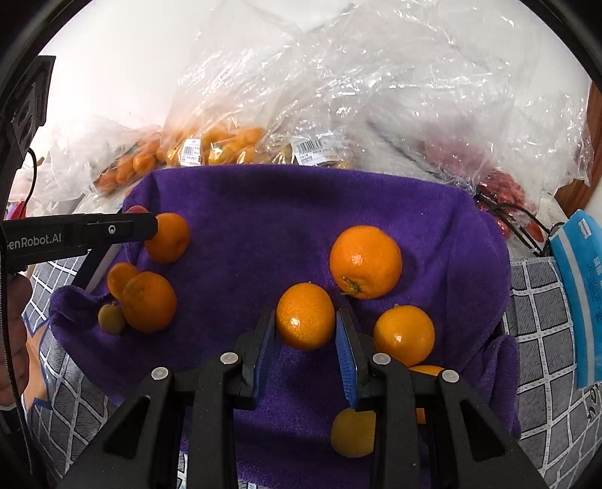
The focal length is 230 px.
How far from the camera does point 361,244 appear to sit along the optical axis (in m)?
0.121

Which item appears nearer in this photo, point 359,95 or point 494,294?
point 494,294

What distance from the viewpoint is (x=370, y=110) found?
15.7 centimetres

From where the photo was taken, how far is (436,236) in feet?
0.504

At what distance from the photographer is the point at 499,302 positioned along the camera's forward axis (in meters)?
0.099

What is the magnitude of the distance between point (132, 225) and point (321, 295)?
4.71 inches

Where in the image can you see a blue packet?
(581, 293)

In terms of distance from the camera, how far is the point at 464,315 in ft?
0.373

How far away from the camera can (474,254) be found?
12.8 centimetres

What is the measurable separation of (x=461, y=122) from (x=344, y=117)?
10.0 centimetres

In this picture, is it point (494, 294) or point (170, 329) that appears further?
point (170, 329)

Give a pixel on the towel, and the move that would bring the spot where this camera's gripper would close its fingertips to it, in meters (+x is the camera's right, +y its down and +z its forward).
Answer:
[301, 211], offset (-0.004, -0.073, 0.059)

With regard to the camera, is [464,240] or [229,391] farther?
[464,240]

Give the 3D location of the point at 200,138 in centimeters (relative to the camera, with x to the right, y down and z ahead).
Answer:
(-12.8, -14.5, 23.8)

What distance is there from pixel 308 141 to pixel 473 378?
0.741 ft

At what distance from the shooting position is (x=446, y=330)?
11.9cm

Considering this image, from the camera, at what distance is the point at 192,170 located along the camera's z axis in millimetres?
200

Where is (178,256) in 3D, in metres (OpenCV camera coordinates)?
(-0.102, 0.000, 0.168)

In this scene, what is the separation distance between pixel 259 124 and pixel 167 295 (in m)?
0.217
